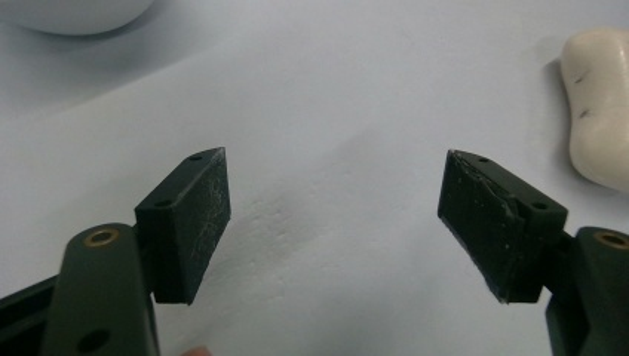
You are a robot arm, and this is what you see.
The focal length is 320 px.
Distance of the soap located at x=598, y=104 from the lens? Reply in plain English. -> Around 15.8 cm.
Is the spot at x=79, y=137 nearer than 6 cm to the camera or not? -> nope
I want to know how far the spot at x=319, y=198 is from the camera. Reply in plain English. -> It's 14.3 cm away.
